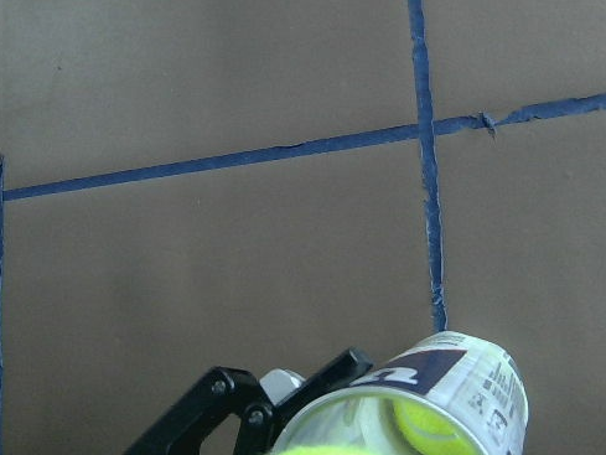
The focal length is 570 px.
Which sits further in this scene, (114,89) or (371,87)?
(114,89)

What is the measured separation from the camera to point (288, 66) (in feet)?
1.406

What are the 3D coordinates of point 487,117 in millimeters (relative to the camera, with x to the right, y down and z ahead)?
(117, -70, 371)

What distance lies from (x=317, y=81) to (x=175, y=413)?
0.276 metres

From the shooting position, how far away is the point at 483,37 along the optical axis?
37.7cm

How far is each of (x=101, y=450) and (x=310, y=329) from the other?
0.704 ft

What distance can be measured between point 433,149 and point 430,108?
0.091 feet

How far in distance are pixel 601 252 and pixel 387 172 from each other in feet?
0.449

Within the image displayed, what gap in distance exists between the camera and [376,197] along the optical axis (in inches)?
15.53

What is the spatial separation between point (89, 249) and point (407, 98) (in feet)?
0.954

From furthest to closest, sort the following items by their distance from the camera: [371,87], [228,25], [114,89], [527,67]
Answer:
[114,89]
[228,25]
[371,87]
[527,67]

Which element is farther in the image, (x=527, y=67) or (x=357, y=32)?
(x=357, y=32)

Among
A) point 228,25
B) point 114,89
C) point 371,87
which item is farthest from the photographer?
point 114,89

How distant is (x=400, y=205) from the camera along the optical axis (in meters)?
0.388

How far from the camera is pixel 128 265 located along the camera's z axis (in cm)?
46.9

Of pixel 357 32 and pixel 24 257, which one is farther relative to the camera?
pixel 24 257

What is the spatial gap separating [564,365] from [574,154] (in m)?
0.125

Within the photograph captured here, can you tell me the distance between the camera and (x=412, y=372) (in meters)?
0.207

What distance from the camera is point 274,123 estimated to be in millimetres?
429

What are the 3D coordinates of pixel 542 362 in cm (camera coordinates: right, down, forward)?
(14.2, 8.0, 34.8)

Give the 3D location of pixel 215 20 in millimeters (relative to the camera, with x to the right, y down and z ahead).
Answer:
(-70, -165, 457)

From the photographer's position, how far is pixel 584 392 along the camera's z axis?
0.338m

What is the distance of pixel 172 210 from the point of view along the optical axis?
17.99 inches
